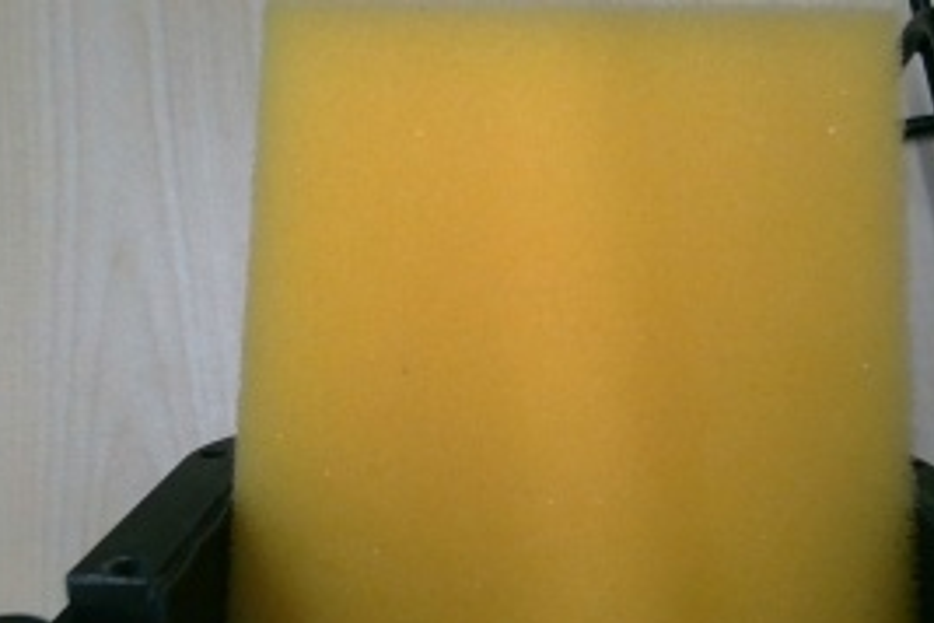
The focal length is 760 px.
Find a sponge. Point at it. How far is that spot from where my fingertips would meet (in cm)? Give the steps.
Where the fingertips would meet: at (531, 463), depth ≈ 11.2 cm
Sponge: at (571, 421), depth ≈ 6.5 cm
Ahead = object depth − fingertip depth = 6.5 − 11.2 = -4.7 cm
Right of the fingertips ≈ 0.0 cm
Down from the fingertips ≈ -0.6 cm
Straight-line distance = √(ahead² + right² + down²) = √((-4.7)² + 0.0² + (-0.6)²) = 4.7 cm
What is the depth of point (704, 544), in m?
0.064
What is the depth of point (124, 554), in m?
0.064
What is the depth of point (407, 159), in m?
0.068
